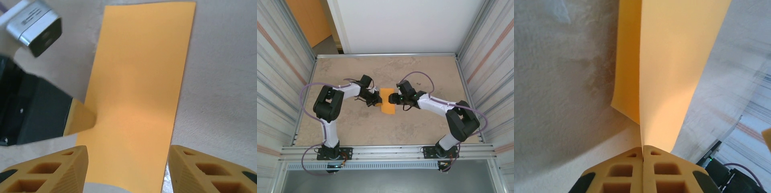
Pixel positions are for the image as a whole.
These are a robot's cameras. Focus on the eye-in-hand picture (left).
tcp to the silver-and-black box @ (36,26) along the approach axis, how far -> Close to 8.4 centimetres.
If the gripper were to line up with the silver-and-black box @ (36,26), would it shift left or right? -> Should be left.
